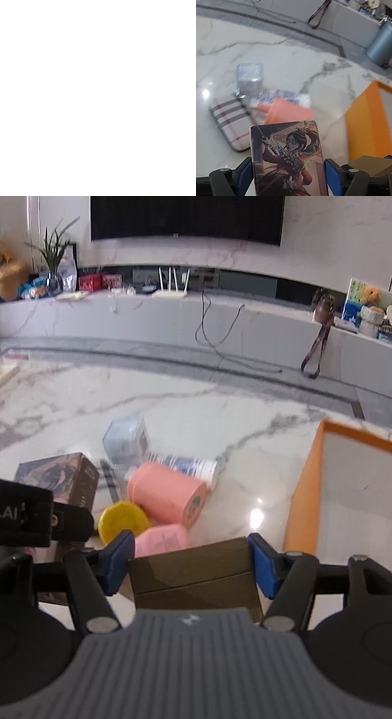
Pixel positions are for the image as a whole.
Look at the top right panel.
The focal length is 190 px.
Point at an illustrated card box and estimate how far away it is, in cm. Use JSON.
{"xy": [288, 168], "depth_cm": 13.9}
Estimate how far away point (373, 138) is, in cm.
29.5
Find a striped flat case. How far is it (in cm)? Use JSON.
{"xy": [231, 122], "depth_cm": 29.4}
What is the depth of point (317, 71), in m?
0.49
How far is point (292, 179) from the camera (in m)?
0.14
